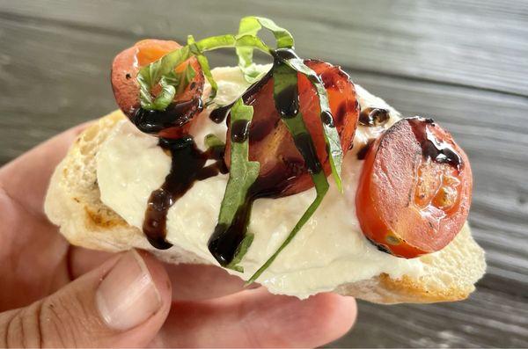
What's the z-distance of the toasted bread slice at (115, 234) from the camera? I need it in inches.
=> About 7.6 in.
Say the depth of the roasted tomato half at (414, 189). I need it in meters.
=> About 0.166 m.
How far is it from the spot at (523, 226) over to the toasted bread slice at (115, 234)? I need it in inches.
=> About 5.0 in.
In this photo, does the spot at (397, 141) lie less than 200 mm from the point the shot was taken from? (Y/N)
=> Y.
